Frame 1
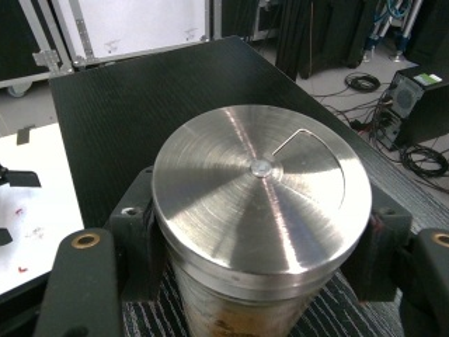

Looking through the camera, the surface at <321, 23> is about 1715 mm away.
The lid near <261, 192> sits 66 mm from the camera.
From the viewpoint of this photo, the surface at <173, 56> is 308 mm away.
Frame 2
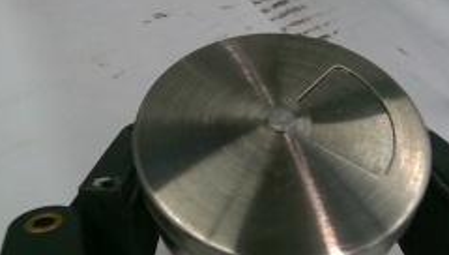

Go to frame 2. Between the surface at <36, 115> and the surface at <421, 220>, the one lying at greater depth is the surface at <36, 115>.
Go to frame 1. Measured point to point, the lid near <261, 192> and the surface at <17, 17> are 1821 mm apart.
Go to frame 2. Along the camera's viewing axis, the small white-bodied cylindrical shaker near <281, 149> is 61 mm out.
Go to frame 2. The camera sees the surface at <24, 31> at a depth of 259 mm.
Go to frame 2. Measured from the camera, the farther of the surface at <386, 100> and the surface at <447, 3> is the surface at <447, 3>.
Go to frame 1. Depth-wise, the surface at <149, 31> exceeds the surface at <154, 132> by 1582 mm.
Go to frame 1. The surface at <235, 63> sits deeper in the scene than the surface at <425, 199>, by 108 mm.
